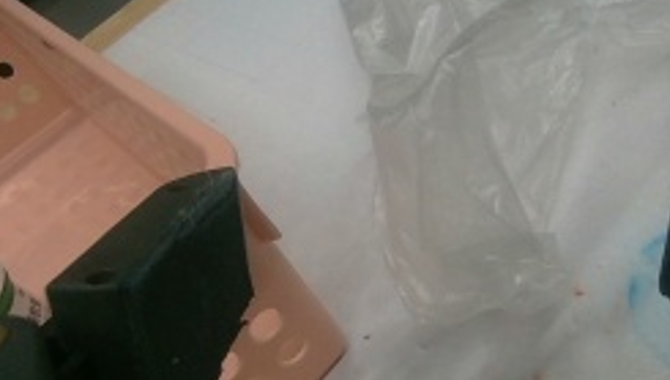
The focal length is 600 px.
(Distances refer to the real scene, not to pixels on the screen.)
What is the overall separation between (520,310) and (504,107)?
0.297 feet

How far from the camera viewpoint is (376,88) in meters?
0.270

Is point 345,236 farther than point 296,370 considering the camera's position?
Yes

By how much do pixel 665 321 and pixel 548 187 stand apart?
0.062m

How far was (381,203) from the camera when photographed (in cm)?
22.3

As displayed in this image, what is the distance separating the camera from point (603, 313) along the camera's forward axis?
157 mm

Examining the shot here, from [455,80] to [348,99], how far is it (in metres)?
0.052

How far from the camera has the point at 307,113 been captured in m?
0.282

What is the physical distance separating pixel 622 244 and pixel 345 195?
106 millimetres

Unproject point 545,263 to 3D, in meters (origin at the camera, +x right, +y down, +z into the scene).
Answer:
(0.065, 0.023, 0.176)

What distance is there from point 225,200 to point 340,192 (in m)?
0.136

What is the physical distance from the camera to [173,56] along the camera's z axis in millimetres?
378

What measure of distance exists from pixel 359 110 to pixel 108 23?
31.6 cm

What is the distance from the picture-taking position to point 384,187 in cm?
22.8

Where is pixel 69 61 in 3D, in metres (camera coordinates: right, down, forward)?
(-0.088, -0.043, 0.222)

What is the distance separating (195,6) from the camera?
0.411 m

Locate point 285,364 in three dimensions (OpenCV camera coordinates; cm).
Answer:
(-1.4, 4.9, 16.7)

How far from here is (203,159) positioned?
135mm

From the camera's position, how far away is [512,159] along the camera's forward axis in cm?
20.9

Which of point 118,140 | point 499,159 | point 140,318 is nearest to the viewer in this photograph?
point 140,318

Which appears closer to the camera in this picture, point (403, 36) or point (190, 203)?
point (190, 203)

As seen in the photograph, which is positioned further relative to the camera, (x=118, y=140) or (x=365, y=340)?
(x=118, y=140)

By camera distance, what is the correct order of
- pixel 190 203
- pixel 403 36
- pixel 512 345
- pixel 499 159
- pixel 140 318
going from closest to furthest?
pixel 140 318 < pixel 190 203 < pixel 512 345 < pixel 499 159 < pixel 403 36
